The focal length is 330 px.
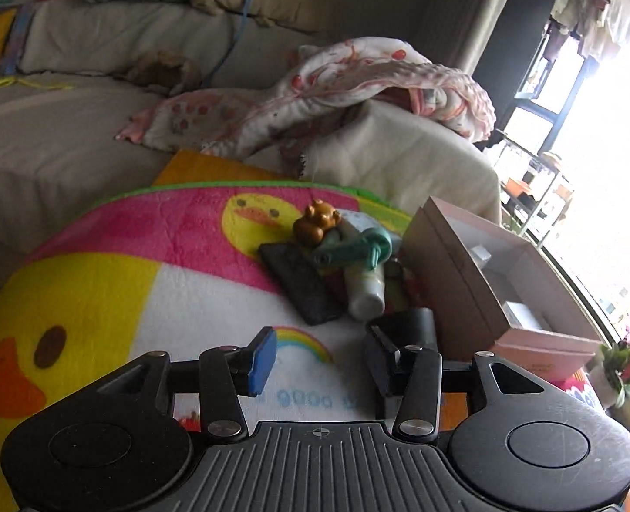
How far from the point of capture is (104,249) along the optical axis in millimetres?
205

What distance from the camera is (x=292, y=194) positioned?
0.376 meters

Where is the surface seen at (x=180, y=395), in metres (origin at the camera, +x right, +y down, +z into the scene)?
(-0.071, 0.073, 0.149)

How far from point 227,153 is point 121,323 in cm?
33.8

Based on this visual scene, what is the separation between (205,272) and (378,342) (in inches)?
5.89

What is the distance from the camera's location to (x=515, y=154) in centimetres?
227.5

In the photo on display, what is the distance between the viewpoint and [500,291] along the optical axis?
0.387 metres

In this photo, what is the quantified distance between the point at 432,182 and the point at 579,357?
0.322 meters

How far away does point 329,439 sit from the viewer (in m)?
0.060

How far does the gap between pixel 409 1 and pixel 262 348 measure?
3.853 feet

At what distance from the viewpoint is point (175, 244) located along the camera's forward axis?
233 millimetres

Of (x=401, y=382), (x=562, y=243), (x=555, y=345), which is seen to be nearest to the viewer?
(x=401, y=382)

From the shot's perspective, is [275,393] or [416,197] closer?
[275,393]

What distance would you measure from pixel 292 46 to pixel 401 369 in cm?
99.9

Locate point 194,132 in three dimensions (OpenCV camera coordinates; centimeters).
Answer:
(-22.8, -23.3, 55.5)

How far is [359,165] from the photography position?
17.14 inches

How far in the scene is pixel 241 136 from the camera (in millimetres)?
432

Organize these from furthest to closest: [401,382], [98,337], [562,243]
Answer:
[562,243] → [98,337] → [401,382]

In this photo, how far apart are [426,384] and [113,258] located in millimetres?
214

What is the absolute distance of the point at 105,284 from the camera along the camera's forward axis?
18.1 centimetres

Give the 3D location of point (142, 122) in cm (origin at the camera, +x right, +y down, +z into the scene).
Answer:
(-33.3, -25.6, 52.8)

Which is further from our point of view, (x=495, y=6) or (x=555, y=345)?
(x=495, y=6)
